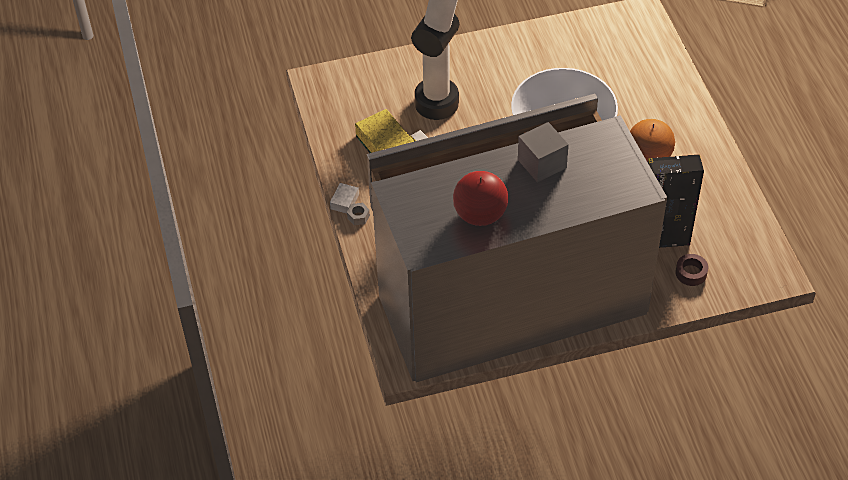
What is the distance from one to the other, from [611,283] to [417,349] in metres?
0.307

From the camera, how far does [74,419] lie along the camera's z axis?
130.18 inches

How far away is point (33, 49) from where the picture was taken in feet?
13.115

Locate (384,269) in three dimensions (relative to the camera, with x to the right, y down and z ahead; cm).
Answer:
(-5.9, 4.4, 232.0)

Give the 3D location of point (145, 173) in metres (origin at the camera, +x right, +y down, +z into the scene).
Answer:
(-0.670, -0.160, 3.730)

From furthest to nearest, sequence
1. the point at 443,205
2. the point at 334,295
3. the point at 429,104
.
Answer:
the point at 334,295, the point at 429,104, the point at 443,205

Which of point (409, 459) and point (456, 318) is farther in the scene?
point (409, 459)

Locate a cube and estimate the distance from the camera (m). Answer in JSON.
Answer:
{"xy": [542, 152], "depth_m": 2.189}

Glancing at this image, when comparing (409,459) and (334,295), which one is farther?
(334,295)

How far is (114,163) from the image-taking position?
3751 mm

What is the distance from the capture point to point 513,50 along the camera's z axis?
9.115 ft

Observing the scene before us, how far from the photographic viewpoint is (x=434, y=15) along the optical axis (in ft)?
8.196

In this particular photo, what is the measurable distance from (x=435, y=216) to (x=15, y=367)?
1.541 metres

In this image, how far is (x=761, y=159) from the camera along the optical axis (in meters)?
3.720

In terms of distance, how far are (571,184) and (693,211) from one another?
0.301 metres

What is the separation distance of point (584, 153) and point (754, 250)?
40.6 cm

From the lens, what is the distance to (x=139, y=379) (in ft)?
11.043

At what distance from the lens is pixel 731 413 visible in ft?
10.777
